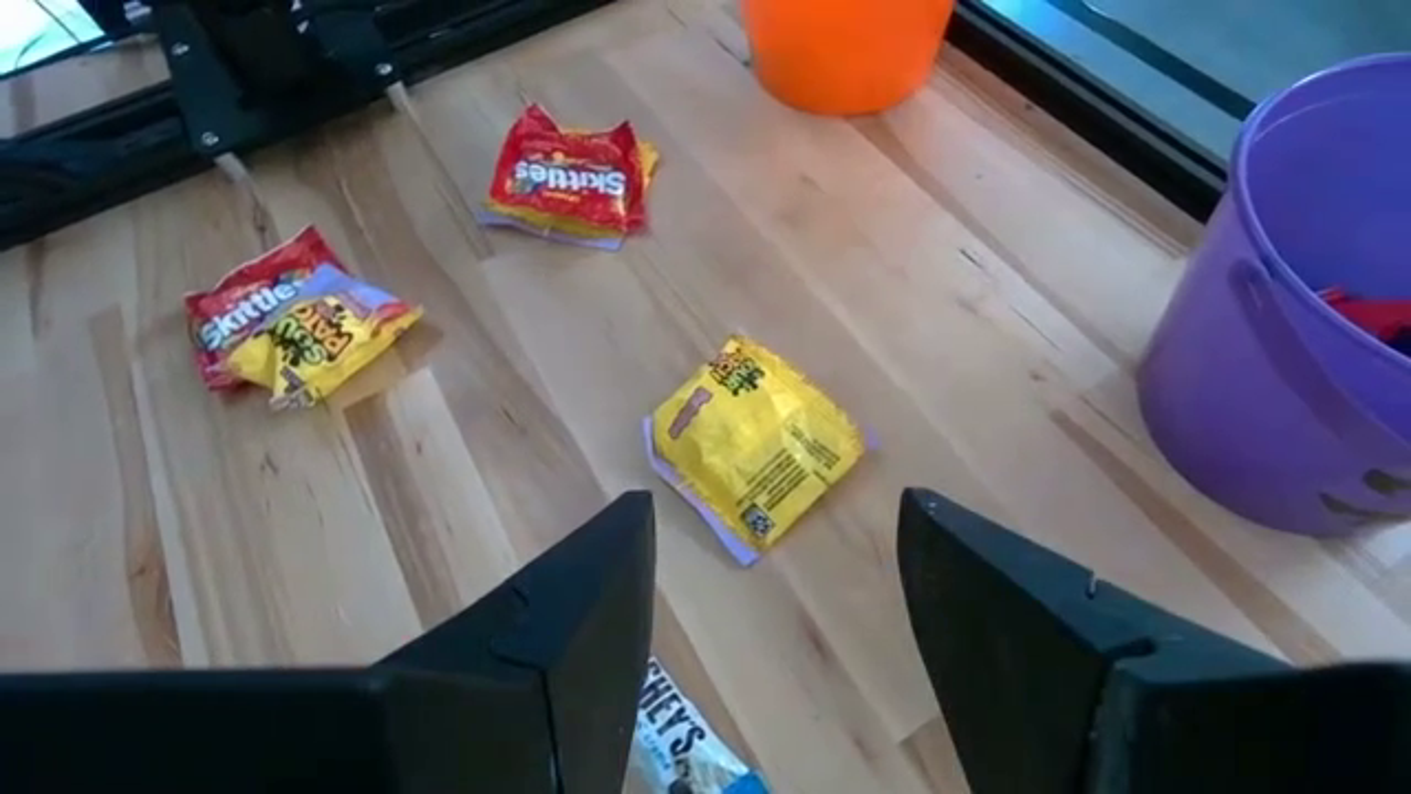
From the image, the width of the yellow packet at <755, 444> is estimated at 7 cm.
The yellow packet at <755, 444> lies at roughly 29 cm from the camera.
